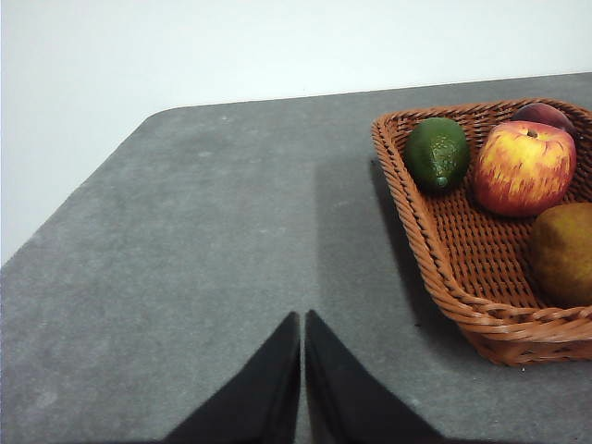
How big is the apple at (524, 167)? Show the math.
Actual span ≈ 7.4 cm
Edge pixels: (514, 215), (534, 122)
Apparent span = √((534 - 514)² + (215 - 122)²) = 95 px
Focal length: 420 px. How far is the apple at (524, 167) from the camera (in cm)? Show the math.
Distance from the camera = focal length · actual span / apparent span = 420 · 7.4 / 95 = 32.7 cm
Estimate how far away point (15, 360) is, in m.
0.27
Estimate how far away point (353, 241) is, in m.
0.35
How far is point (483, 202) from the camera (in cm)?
33.7
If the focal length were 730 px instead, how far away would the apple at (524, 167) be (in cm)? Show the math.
Distance from the camera = focal length · actual span / apparent span = 730 · 7.4 / 95 = 56.9 cm
